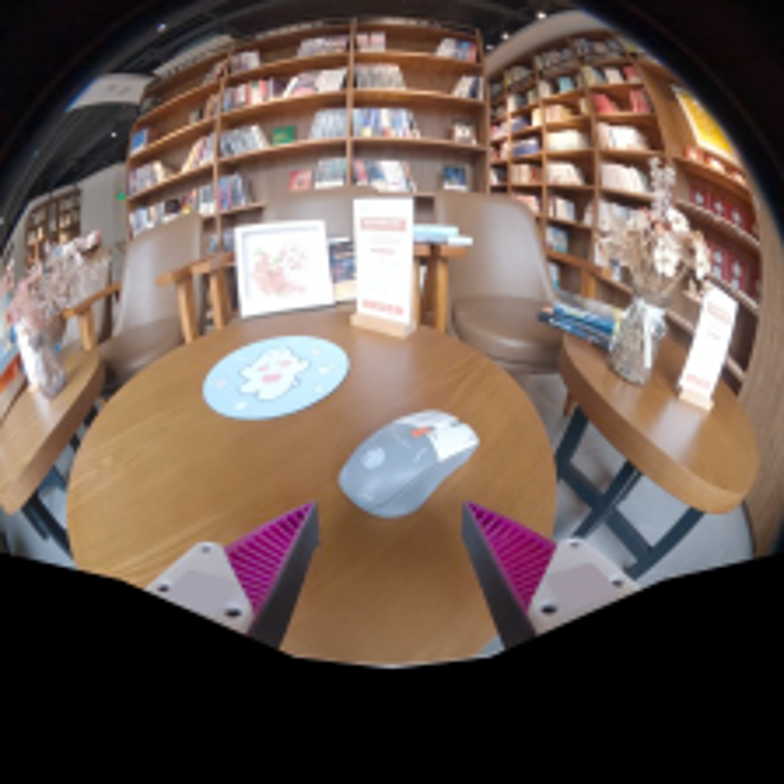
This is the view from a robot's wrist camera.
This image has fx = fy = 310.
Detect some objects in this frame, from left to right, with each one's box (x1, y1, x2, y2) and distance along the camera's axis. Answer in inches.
- blue round mouse pad: [203, 336, 350, 420], 14.7 in
- white picture frame: [234, 220, 336, 318], 32.5 in
- book: [290, 168, 312, 192], 65.3 in
- book: [329, 238, 357, 301], 36.4 in
- gray computer mouse: [340, 410, 480, 518], 8.7 in
- white sign stand: [350, 200, 420, 336], 16.2 in
- brown leather chair: [434, 192, 560, 374], 42.0 in
- book: [441, 164, 469, 192], 64.6 in
- book: [539, 312, 612, 350], 19.5 in
- glass vase: [609, 287, 668, 385], 13.9 in

